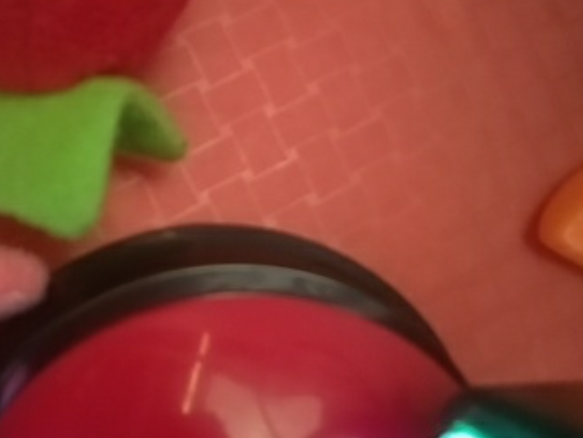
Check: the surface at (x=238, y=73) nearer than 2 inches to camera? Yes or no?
no
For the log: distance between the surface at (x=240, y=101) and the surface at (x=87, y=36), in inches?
1.5 inches
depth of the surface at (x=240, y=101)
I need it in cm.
9.9 centimetres
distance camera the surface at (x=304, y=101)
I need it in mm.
102 millimetres
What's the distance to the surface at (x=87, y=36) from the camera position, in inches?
2.5 inches
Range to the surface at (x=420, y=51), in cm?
10.8 centimetres
